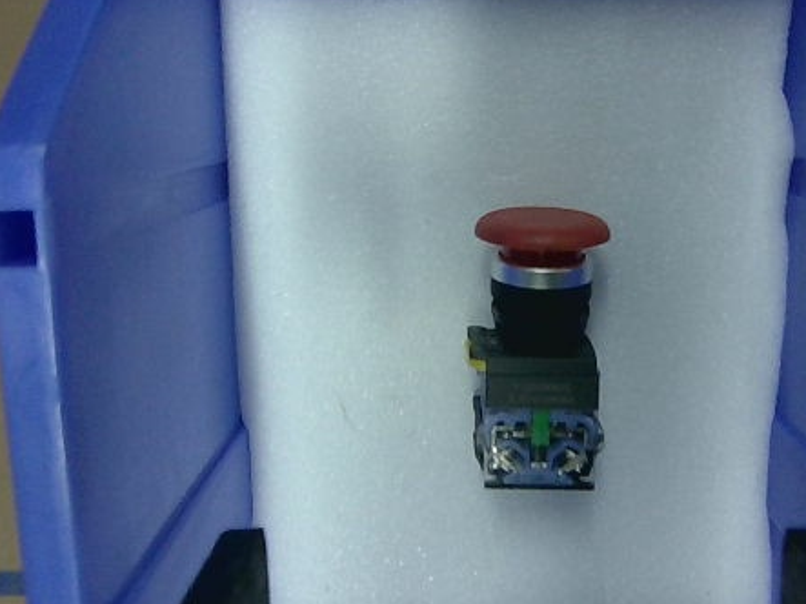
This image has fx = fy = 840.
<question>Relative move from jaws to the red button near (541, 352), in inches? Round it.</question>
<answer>0 inches to the right / 1 inch up / 3 inches forward.</answer>
